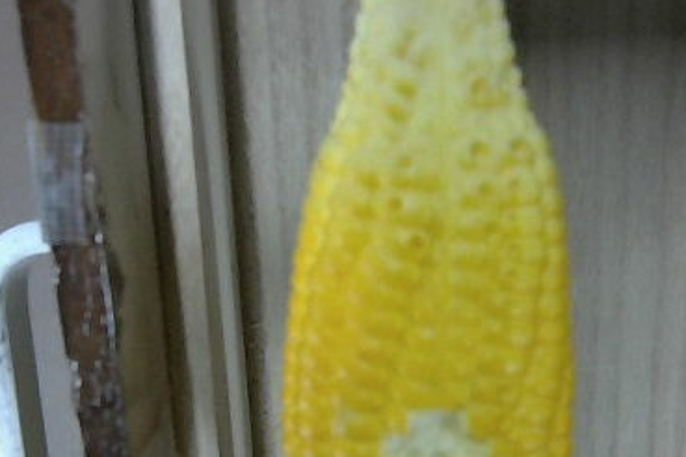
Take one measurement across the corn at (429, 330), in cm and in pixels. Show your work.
True span ~ 4.1 cm
Edge pixels: (289, 327), (570, 334)
Span in pixels = sqrt((570 - 289)**2 + (334 - 327)**2) = 281 px
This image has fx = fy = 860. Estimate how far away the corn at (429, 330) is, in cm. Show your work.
Distance = focal length * true span / span in pixels = 860 * 4.1 / 281 = 12.5 cm
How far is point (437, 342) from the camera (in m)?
0.119
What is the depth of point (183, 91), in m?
0.149
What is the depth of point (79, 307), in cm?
13.4
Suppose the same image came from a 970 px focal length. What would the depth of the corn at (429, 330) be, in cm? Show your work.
Distance = focal length * true span / span in pixels = 970 * 4.1 / 281 = 14.2 cm
